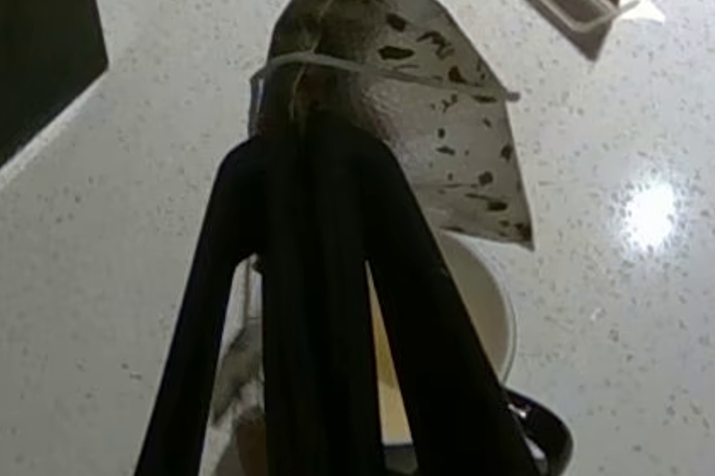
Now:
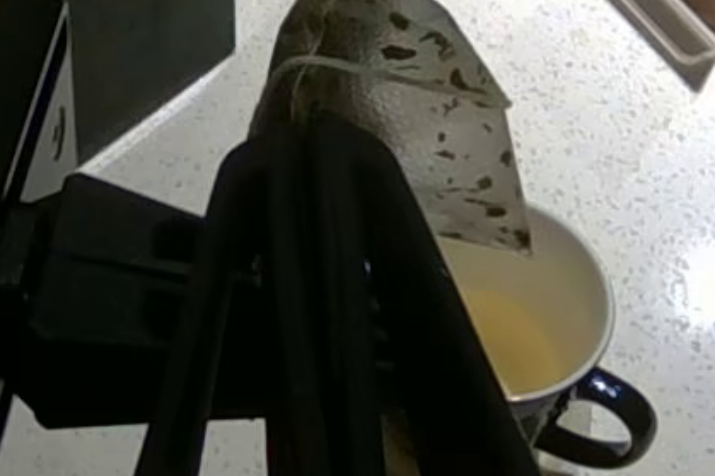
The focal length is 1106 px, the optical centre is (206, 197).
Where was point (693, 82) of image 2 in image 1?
[589, 51]
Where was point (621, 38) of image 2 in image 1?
[511, 10]
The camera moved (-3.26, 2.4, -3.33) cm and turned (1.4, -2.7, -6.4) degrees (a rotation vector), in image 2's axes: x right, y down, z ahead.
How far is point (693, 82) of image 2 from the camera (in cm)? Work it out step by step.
In image 1: (589, 51)
Lens distortion: small
Without the rotation = (589, 51) rotated by (-1.4, 2.7, 6.4) degrees = (660, 123)
Disparity in y = 123 - 82 = 41 px
Pixels from centre = 123 - 197 = -74 px
Depth = (focal length * move down - pixels from centre * move ahead) / disparity = (1106 * 2.4 - (-74) * (-3.33)) / 41 = (2654.4 - 246.42) / 41 = 2407.98 / 41 = 58.7 cm
